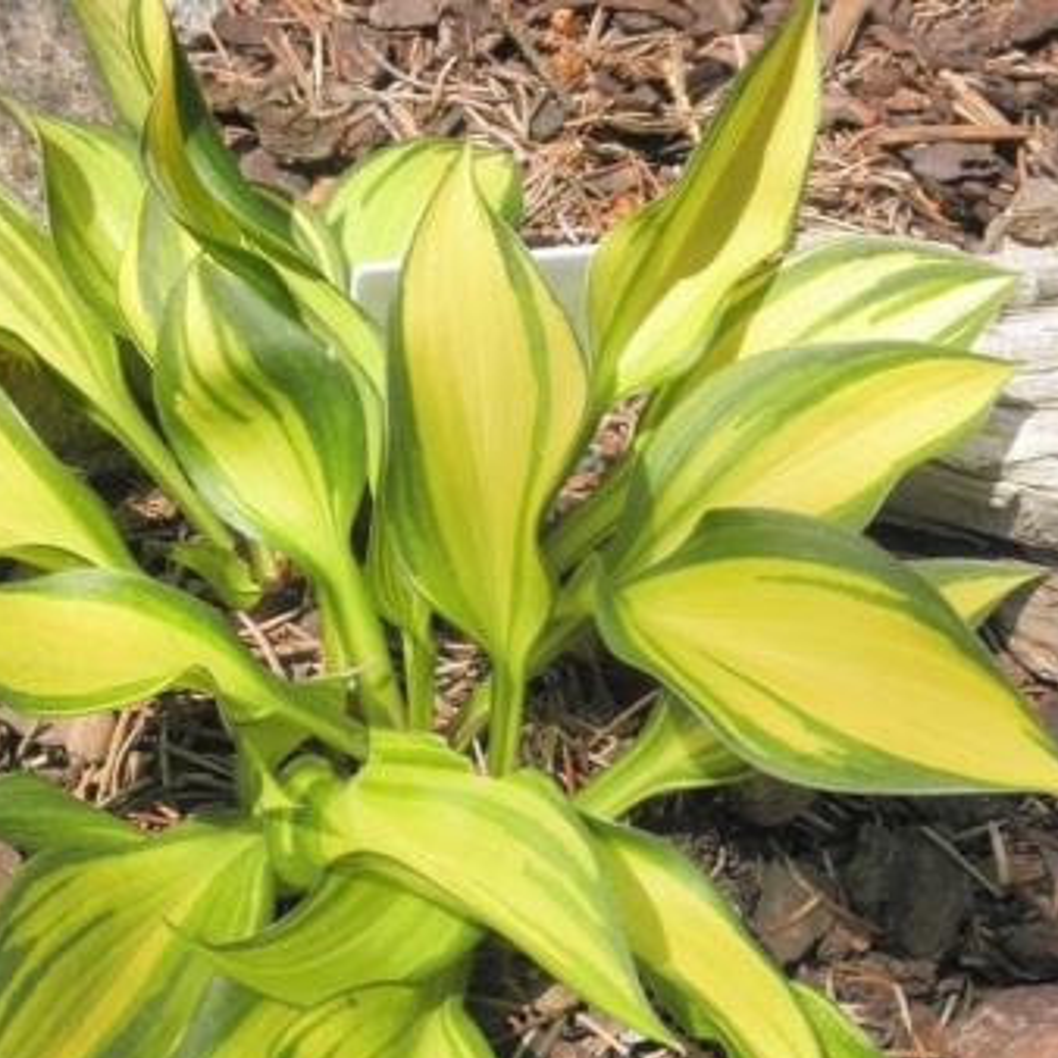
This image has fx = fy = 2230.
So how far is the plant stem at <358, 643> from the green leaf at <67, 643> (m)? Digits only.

0.072

